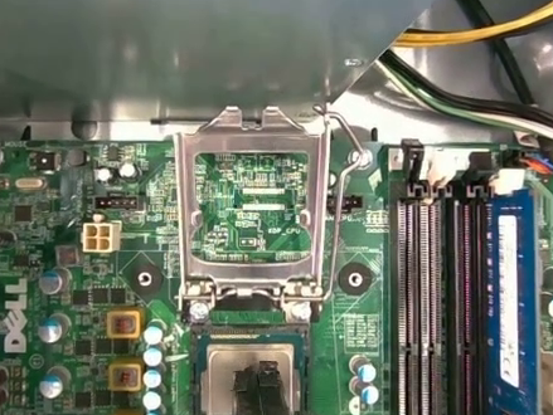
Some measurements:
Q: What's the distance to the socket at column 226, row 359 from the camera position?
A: That's 6.8 inches.
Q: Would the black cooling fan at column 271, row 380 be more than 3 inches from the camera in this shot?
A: The camera can't see the black cooling fan from here.
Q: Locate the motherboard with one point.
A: column 40, row 267
